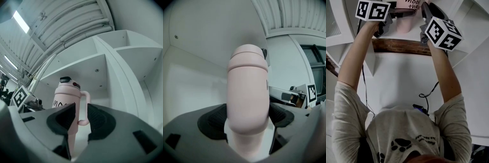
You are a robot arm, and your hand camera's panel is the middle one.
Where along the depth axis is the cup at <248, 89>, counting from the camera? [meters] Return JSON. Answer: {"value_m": 0.058}
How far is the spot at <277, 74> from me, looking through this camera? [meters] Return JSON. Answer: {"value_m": 0.703}
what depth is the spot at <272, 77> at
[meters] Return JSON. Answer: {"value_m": 0.736}
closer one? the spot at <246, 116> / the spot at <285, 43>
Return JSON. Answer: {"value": "spot at <246, 116>"}
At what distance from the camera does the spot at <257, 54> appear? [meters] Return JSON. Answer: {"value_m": 0.065}
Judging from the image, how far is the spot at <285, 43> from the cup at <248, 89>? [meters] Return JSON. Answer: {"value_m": 1.322}
